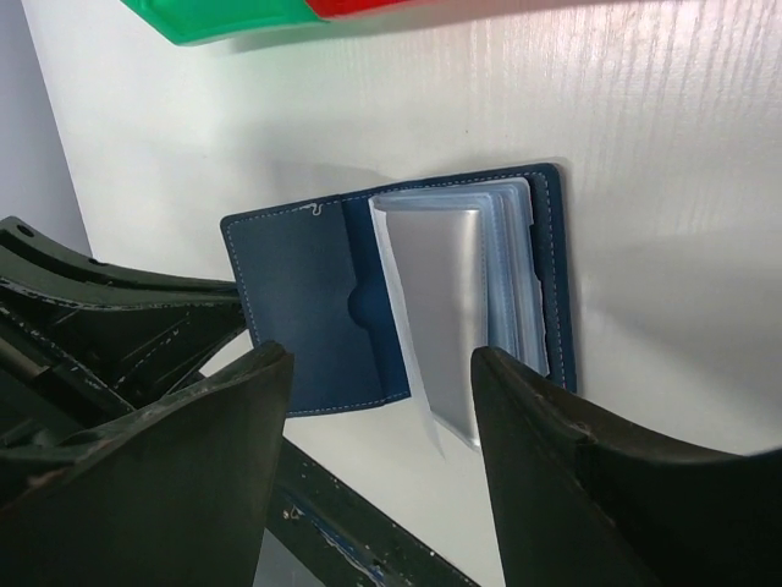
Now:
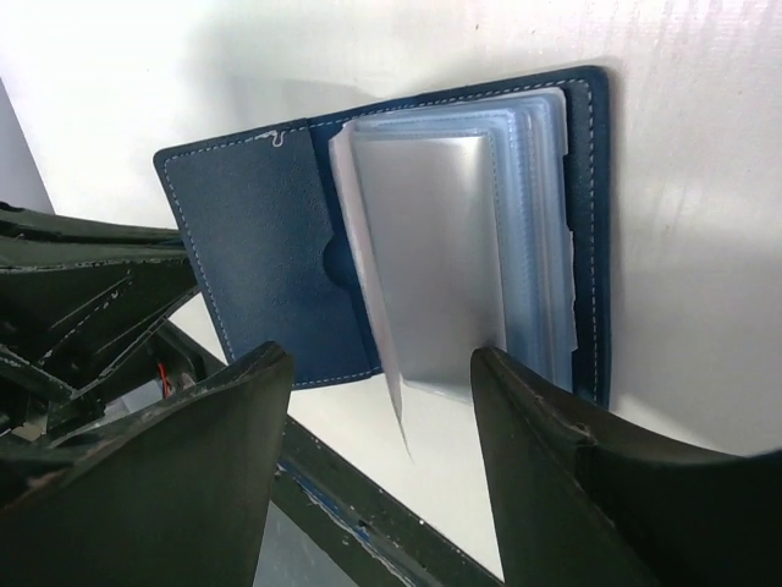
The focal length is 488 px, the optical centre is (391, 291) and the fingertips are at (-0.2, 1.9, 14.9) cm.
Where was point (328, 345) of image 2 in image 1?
[353, 374]
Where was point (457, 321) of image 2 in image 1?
[457, 351]
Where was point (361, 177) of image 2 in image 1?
[390, 237]
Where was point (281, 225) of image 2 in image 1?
[317, 276]
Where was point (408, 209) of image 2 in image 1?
[417, 263]
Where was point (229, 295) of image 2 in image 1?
[270, 332]
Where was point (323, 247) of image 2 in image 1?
[347, 295]
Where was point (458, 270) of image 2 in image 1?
[458, 309]
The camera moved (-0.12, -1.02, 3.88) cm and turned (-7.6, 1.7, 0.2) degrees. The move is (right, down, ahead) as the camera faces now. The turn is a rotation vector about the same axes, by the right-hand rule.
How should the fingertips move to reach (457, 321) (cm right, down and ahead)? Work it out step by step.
Match in image 1: (457, 351)
Lens distortion: small
Without the rotation = (457, 351) rotated by (7.6, -1.7, -0.2) degrees = (442, 286)
Disparity in y = 286 - 321 = -35 px
Pixels from centre = 286 - 291 = -5 px
Depth = (focal length * move down - pixels from centre * move ahead) / disparity = (488 * (-1.02) - (-5) * 3.88) / (-35) = (-497.76 - (-19.4)) / (-35) = -478.36 / (-35) = 13.7 cm
Right of the camera = (x - centre x) * depth / focal length = (457 - 391) * 13.7 / 488 = 1.9 cm
Down from the camera = (y - centre y) * depth / focal length = (321 - 291) * 13.7 / 488 = 0.8 cm
From the fingertips = (right, down, depth) - fingertips = (1.9, 0.8, 13.7) - (-0.2, 1.9, 14.9) = (2.1, -1.1, -1.2) cm
Would the fingertips close on that exact spot? maybe
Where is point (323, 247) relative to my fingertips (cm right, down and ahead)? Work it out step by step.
Match in image 1: (347, 295)
Lens distortion: small
Without the rotation = (347, 295) rotated by (7.6, -1.7, -0.2) degrees = (332, 230)
Disparity in y = 230 - 247 = -17 px
Pixels from centre = 230 - 291 = -61 px
Depth = (focal length * move down - pixels from centre * move ahead) / disparity = (488 * (-1.02) - (-61) * 3.88) / (-17) = (-497.76 - (-236.68)) / (-17) = -261.08 / (-17) = 15.4 cm
Right of the camera = (x - centre x) * depth / focal length = (323 - 391) * 15.4 / 488 = -2.1 cm
Down from the camera = (y - centre y) * depth / focal length = (247 - 291) * 15.4 / 488 = -1.4 cm
From the fingertips = (right, down, depth) - fingertips = (-2.1, -1.4, 15.4) - (-0.2, 1.9, 14.9) = (-1.9, -3.3, 0.5) cm
Would the fingertips close on that exact spot? no
